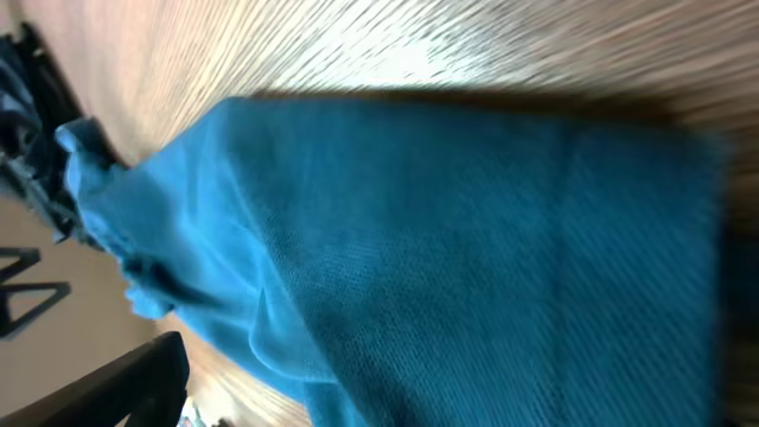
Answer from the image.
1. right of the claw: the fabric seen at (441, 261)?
Yes.
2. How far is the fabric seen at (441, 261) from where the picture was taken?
89 millimeters.
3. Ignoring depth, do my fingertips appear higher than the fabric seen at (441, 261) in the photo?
No.
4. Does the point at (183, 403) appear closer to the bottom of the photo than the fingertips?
Yes.
